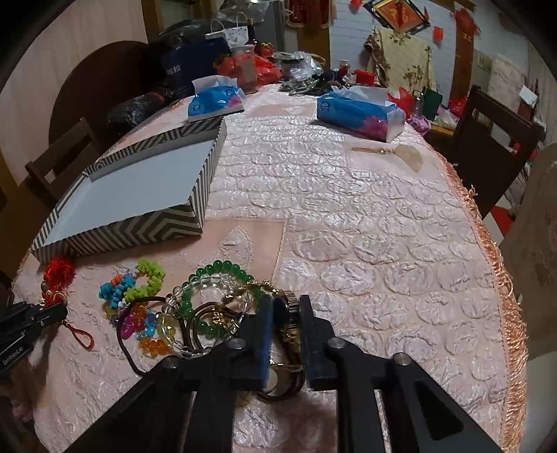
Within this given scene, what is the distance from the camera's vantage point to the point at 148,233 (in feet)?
0.55

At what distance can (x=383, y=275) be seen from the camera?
144 millimetres

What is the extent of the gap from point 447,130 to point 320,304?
6.659 feet

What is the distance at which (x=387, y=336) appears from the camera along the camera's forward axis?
117 mm

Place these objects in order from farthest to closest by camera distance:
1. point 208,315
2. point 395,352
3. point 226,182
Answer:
point 226,182
point 208,315
point 395,352

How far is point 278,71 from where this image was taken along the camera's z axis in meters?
0.58

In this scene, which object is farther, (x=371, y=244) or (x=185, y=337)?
(x=371, y=244)

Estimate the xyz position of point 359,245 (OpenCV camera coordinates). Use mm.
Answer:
(63, -1, 161)

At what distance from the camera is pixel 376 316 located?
0.413 feet

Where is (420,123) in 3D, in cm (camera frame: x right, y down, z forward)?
(108.4, -95.5, 119.5)

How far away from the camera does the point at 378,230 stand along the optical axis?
0.17 meters

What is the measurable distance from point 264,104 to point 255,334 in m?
0.52

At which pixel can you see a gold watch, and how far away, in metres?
(291, 328), 0.116 metres

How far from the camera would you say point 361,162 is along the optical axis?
0.24 meters

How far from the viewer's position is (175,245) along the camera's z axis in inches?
6.97

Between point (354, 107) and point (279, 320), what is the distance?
0.32 metres

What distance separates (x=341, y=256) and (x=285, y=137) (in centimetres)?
21.9

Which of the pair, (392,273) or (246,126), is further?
(246,126)
